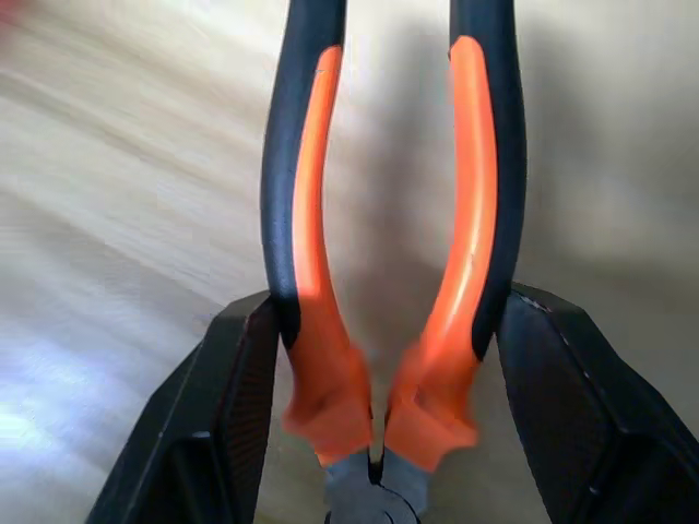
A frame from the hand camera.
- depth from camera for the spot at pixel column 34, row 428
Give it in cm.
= 12.3
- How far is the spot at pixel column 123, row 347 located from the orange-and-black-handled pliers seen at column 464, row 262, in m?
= 0.101
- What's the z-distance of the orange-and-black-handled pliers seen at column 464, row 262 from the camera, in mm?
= 81
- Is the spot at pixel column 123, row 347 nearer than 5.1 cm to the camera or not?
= no
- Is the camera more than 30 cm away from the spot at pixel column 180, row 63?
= no
